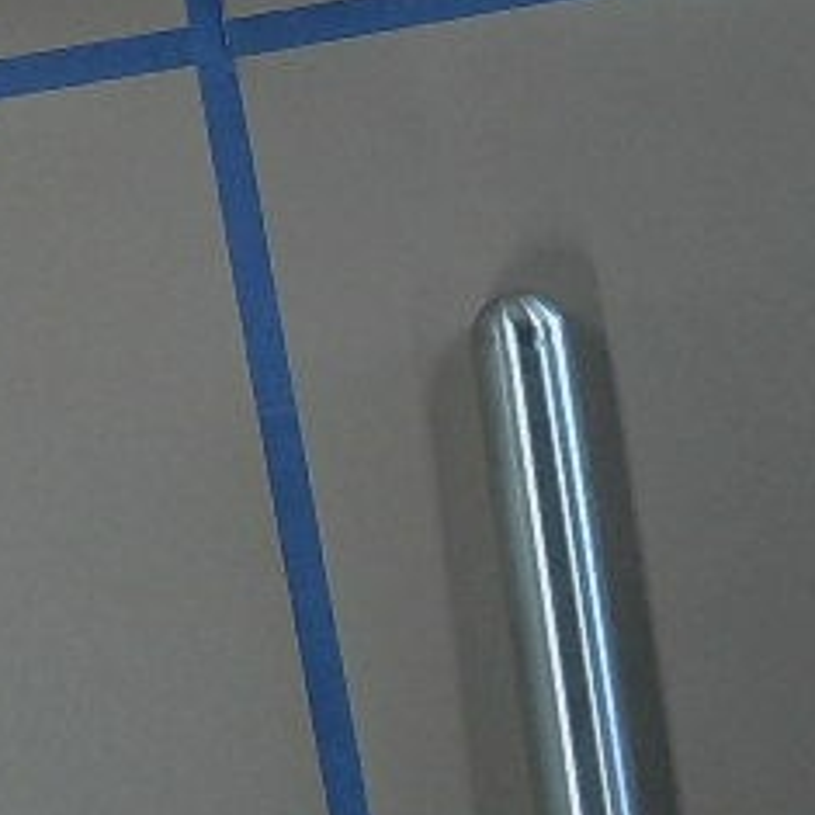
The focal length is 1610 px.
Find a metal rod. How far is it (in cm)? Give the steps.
Position in the image: (532, 386)
Endpoints: (526, 674), (615, 662)
Span in the image = sqrt((615 - 526)**2 + (674 - 662)**2) = 90 px
Real span ~ 2.1 cm
Depth = focal length * real span / span in the image = 1610 * 2.1 / 90 = 37.6 cm
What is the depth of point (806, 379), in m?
0.400
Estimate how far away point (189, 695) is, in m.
0.396
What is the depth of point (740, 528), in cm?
39.9
